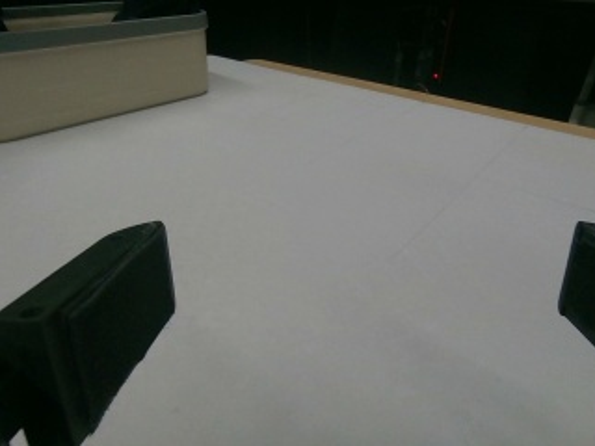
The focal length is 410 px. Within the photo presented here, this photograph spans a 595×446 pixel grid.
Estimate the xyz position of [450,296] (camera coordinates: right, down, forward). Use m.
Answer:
(0.080, 0.038, 0.204)

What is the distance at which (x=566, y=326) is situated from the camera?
0.605 ft

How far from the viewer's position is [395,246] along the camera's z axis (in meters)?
0.241

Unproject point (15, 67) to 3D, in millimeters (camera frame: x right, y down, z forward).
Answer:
(-241, -134, 367)

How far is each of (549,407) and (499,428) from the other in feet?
0.080

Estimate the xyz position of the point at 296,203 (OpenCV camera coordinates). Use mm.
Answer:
(0, -14, 285)

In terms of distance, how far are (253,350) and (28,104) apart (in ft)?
1.124

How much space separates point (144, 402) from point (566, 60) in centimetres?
169.3

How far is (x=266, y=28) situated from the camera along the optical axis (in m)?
1.482

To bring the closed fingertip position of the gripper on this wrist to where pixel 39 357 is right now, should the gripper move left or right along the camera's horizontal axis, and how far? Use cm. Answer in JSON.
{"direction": "left", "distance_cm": 5.4}

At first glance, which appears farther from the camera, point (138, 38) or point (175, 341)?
point (138, 38)

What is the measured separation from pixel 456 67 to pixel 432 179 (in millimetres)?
1766

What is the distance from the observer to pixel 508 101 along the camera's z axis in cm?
154.3

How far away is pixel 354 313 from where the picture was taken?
198 millimetres

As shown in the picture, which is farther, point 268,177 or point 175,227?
point 268,177

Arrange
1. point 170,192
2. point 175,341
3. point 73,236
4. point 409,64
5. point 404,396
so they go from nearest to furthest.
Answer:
point 404,396 → point 175,341 → point 73,236 → point 170,192 → point 409,64

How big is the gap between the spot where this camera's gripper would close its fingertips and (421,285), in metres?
0.114

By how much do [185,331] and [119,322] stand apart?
12.5cm

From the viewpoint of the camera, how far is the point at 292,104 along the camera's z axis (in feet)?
1.540

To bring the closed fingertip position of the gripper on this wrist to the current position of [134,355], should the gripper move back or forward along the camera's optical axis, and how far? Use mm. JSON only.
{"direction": "back", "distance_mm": 33}

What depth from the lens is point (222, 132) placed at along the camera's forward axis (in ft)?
1.309

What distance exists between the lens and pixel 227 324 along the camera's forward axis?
19.5 centimetres

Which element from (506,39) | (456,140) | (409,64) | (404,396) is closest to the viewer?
(404,396)

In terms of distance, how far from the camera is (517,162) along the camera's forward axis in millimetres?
332

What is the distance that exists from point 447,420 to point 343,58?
5.260 feet

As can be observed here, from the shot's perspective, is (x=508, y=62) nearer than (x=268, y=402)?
No

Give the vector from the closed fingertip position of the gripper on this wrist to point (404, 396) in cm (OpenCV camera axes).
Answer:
(2.4, 6.3, 4.8)
